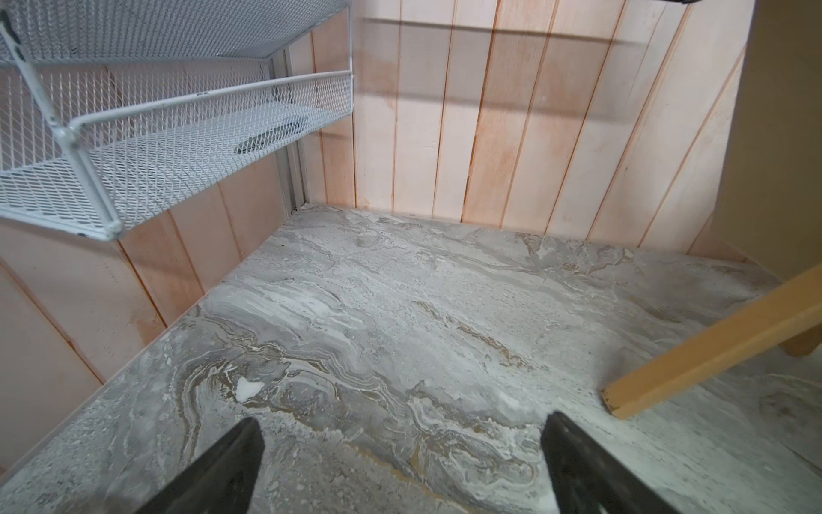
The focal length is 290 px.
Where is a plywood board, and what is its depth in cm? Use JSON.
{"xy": [649, 22], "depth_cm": 31.8}
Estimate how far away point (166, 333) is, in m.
0.263
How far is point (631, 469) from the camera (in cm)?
18.9
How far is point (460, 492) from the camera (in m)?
0.175
